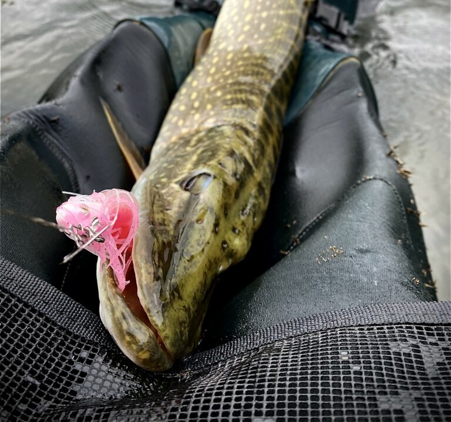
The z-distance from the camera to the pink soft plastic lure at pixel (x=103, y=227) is 31.8 centimeters.
